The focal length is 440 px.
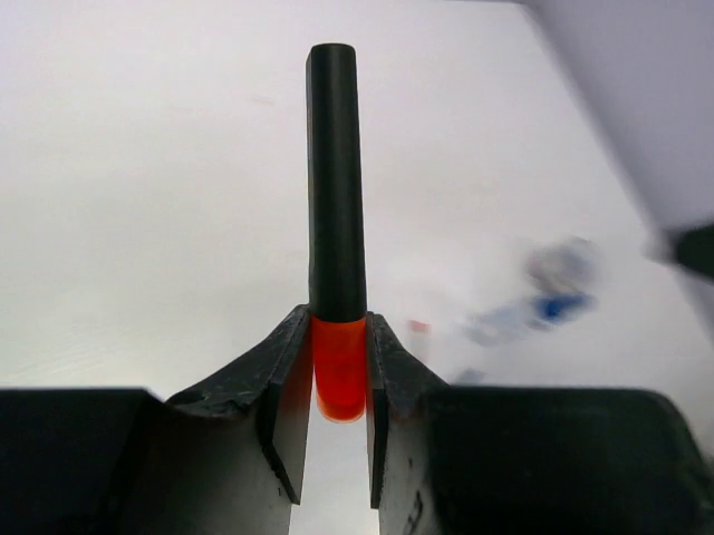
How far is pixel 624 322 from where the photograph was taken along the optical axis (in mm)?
559

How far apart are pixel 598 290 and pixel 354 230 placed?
1.760 ft

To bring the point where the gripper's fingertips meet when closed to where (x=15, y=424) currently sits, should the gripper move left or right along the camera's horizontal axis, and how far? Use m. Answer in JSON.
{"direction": "left", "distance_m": 0.020}

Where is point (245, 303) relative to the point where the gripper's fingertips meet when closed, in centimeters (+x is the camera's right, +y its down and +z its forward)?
(-8.6, 1.0, 21.6)

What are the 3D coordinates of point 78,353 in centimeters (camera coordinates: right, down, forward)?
(-19.5, 5.8, 30.5)

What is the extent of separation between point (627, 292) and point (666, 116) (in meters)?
0.276

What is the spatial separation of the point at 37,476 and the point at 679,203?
0.810 meters

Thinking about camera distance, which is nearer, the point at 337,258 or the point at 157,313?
the point at 337,258

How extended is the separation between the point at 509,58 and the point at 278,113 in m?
0.405

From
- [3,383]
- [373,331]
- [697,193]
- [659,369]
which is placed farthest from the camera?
[697,193]

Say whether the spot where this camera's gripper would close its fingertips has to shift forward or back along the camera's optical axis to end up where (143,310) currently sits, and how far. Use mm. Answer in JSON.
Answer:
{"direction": "forward", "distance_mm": 182}

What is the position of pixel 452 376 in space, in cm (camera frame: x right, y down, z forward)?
(9.2, 10.2, 42.5)

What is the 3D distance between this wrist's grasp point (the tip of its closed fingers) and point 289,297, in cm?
24.0

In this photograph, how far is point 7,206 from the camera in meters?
0.316

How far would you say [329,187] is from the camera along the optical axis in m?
0.121

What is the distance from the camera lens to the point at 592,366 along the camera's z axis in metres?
0.509

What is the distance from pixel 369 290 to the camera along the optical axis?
0.419m

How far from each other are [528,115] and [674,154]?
22.9 centimetres

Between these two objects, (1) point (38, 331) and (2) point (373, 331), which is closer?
(2) point (373, 331)

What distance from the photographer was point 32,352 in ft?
0.965

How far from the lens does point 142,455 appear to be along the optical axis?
0.039m

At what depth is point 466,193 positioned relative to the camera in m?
0.518

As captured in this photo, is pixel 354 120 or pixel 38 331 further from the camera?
pixel 38 331

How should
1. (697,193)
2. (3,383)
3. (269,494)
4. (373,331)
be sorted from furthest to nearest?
(697,193) → (3,383) → (373,331) → (269,494)

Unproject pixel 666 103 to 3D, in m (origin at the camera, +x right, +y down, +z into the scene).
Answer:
(0.450, -0.245, 0.630)

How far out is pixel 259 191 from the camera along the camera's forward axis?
40.6cm

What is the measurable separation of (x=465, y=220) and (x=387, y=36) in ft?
0.856
